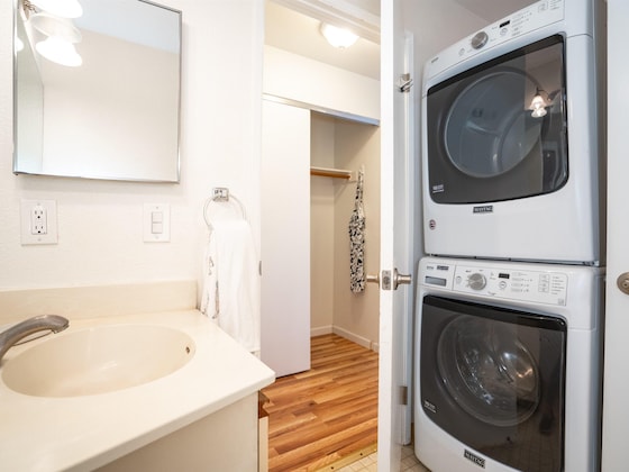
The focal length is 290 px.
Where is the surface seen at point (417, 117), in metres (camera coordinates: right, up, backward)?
(0.52, 0.60, -1.47)

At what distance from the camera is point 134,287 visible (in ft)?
3.36

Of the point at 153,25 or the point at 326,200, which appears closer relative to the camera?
the point at 153,25

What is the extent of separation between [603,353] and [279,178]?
76.6 inches

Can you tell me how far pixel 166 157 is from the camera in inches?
43.0

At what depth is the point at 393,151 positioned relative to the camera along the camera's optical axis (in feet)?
2.99

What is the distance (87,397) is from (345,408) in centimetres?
166

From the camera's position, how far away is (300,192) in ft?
7.63

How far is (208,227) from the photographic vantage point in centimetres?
115

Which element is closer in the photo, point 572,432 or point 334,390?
point 572,432

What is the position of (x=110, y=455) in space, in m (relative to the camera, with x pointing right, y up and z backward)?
(-0.29, -0.31, -0.42)

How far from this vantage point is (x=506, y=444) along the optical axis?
3.34ft

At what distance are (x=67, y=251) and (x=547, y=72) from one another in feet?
5.63

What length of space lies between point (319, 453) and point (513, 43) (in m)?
1.97

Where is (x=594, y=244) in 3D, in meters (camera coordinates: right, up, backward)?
(0.89, -0.03, -0.93)

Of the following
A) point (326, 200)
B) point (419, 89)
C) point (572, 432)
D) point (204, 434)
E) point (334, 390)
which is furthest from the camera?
point (326, 200)

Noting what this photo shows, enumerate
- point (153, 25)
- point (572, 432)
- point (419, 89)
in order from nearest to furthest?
point (572, 432), point (153, 25), point (419, 89)

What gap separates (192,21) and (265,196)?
46.8 inches

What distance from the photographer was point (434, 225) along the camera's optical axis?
1.35 metres

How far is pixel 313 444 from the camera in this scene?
5.01 feet

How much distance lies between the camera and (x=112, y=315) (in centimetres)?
99

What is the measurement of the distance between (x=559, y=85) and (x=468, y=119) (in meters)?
0.31

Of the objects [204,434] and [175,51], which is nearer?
[204,434]
